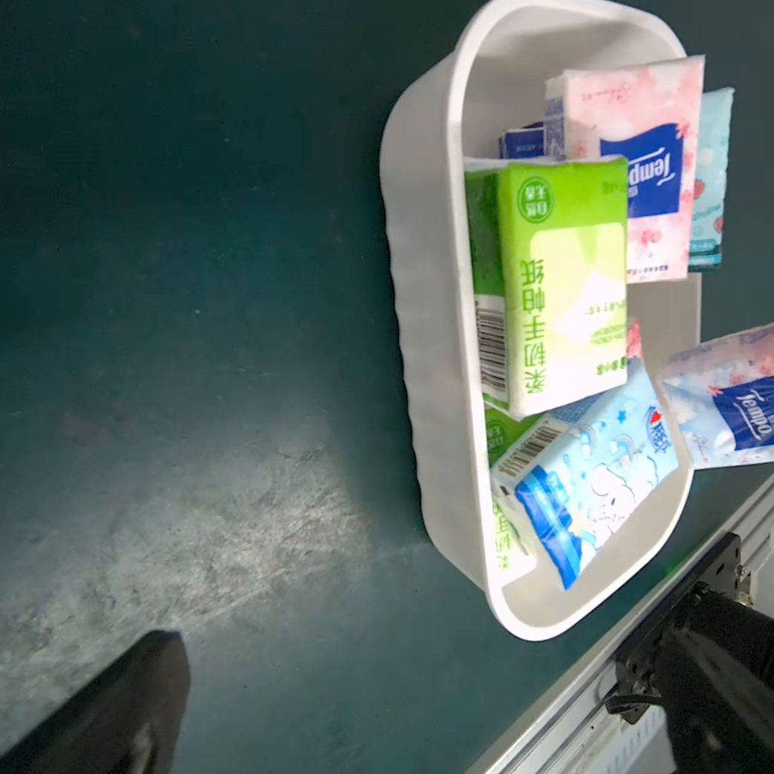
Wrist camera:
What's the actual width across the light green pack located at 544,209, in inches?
2.0
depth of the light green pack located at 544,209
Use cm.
15.1
